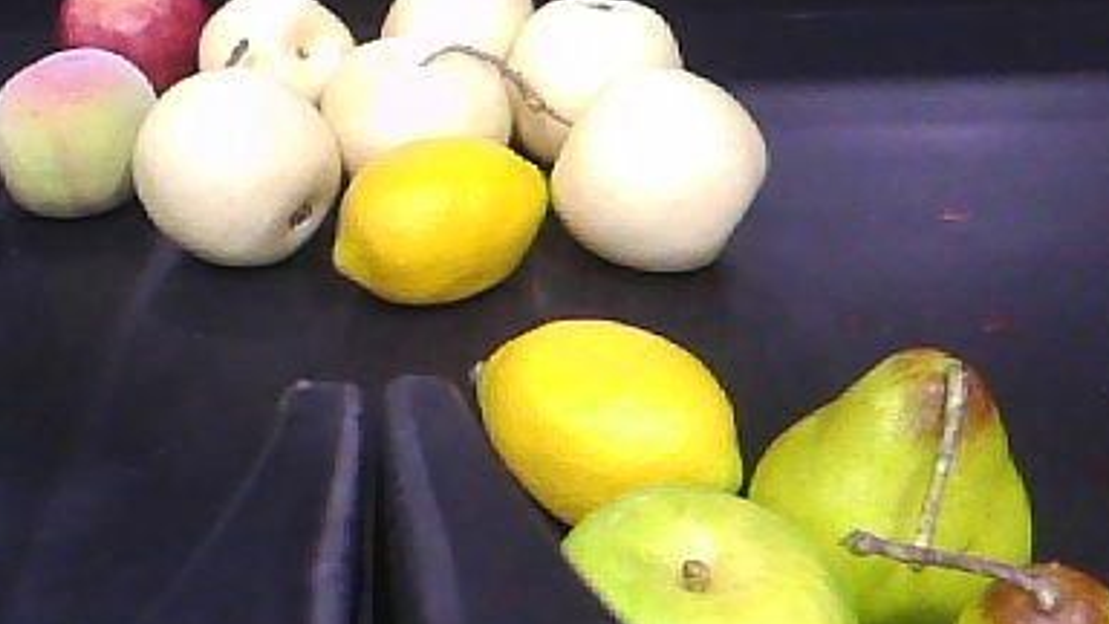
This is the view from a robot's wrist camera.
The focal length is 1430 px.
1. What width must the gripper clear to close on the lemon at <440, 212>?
Somewhere near 0.081 m.
